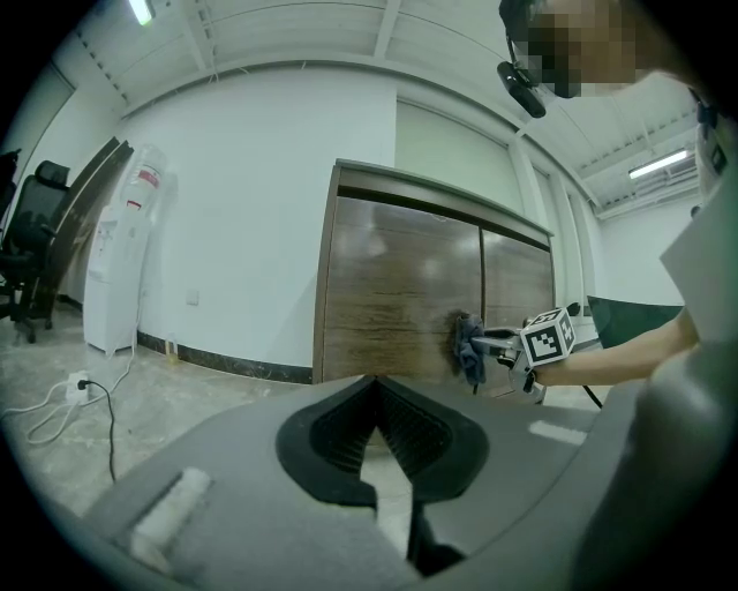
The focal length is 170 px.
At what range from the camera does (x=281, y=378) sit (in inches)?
29.85

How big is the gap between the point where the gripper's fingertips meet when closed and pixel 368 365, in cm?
22.5

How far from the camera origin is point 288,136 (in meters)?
0.832

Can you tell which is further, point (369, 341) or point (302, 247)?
point (302, 247)

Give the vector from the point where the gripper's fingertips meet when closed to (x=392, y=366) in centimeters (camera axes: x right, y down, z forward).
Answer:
(3.6, 9.8, 21.5)

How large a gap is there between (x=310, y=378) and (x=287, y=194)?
0.963 m

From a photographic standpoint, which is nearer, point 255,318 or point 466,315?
point 466,315

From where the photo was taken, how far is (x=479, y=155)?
1.314 m

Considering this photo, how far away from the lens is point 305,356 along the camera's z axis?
788mm

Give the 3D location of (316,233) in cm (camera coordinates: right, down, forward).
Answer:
(-27.1, -28.4, 83.4)

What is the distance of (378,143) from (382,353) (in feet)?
4.118

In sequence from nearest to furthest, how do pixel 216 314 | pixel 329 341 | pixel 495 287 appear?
1. pixel 329 341
2. pixel 495 287
3. pixel 216 314

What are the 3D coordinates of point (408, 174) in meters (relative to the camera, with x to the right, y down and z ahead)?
(0.087, -0.260, 0.346)

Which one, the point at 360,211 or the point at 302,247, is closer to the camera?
the point at 360,211

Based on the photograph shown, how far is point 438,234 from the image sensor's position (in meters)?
0.365

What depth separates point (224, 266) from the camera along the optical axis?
0.735 metres

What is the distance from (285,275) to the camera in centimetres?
79.4

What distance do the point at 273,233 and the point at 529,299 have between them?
1.084m

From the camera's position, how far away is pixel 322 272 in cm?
30.9

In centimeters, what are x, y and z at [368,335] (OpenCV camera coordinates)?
(-0.4, 8.5, 31.9)

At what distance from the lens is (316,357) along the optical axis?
297mm

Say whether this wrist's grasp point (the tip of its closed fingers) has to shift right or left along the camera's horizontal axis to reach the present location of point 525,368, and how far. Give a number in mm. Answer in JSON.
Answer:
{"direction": "right", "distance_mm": 263}

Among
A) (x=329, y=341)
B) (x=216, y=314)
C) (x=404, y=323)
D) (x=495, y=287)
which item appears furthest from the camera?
(x=216, y=314)

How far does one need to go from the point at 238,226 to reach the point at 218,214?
17.1 centimetres

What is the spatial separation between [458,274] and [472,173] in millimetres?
1523

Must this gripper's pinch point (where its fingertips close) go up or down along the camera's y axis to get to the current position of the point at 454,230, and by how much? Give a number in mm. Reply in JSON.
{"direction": "up", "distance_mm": 194}

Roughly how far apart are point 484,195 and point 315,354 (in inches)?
68.96
